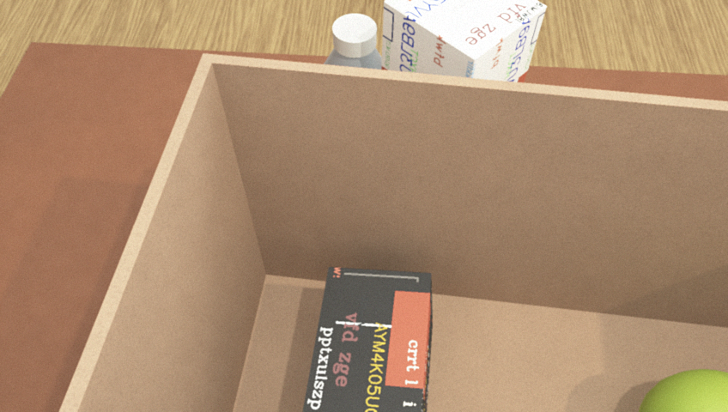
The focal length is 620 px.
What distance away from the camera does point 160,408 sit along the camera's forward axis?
0.286 meters

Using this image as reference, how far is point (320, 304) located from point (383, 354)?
0.113 metres

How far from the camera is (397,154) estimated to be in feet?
1.133

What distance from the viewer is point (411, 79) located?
0.300 m

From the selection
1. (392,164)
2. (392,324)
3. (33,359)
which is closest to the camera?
(392,164)

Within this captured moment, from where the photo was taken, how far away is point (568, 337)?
17.95 inches

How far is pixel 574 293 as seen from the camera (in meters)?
0.447

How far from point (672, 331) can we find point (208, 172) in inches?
14.00

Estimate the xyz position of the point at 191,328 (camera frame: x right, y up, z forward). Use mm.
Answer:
(-88, -63, 319)

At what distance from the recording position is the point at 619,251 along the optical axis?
397 millimetres

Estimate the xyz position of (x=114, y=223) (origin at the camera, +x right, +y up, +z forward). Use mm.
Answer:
(-206, -15, 514)

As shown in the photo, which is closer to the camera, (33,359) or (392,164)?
(392,164)

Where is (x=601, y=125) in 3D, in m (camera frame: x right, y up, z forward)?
(0.117, 0.040, 0.308)

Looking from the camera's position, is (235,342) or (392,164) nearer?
(392,164)

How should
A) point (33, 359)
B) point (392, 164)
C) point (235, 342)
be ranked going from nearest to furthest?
point (392, 164), point (235, 342), point (33, 359)

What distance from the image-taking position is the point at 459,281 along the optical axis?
454 millimetres

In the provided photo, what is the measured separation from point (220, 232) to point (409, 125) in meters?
0.122

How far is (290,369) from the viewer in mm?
441

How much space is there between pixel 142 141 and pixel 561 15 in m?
1.809

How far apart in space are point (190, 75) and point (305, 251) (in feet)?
0.870

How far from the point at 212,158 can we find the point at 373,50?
158 millimetres

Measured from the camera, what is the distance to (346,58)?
429 millimetres
